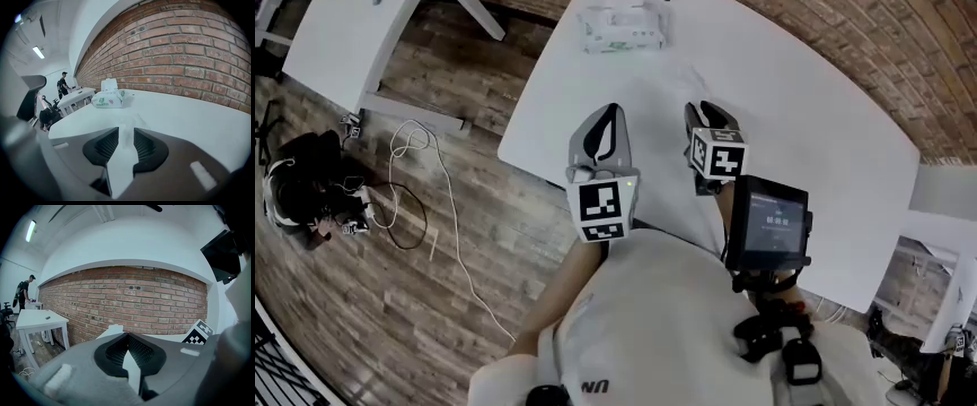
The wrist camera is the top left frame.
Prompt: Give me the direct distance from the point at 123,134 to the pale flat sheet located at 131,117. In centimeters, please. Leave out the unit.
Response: 6.6

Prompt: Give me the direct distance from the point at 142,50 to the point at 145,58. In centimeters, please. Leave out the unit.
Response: 5.9

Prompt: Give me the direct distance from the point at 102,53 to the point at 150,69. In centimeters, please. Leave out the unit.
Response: 56.3

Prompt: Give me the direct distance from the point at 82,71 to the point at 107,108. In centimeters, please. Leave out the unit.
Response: 175.9

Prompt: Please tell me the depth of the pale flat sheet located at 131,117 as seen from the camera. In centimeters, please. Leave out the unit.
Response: 20.0

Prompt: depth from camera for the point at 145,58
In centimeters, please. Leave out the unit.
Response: 31.6

